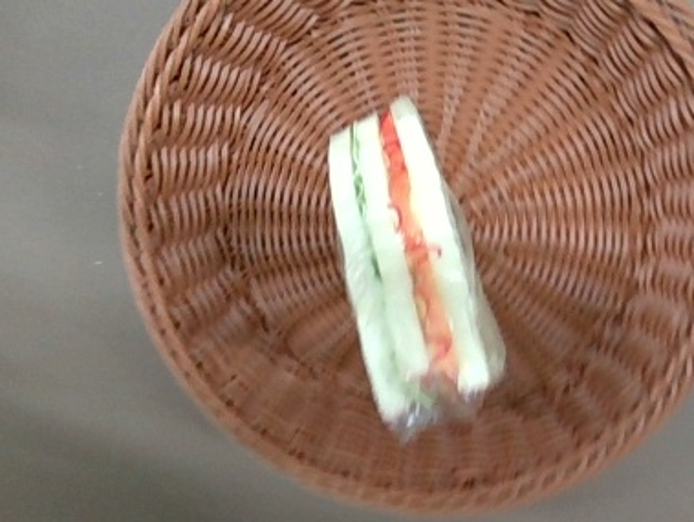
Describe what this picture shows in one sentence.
A wrapped sandwich with white bread and red and green fillings lies in a round reddish-brown wicker basket on a grey surface.

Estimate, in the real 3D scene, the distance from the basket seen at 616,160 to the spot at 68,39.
about 0.289 metres

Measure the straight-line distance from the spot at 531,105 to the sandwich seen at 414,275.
about 0.122 metres

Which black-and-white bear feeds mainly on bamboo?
The giant panda

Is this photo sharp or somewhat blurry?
The photo is somewhat blurry, with soft details.

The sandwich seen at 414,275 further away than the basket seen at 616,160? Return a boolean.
false

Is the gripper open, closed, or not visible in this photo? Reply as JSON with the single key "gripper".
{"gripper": "not visible"}

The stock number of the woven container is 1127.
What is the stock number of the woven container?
1127

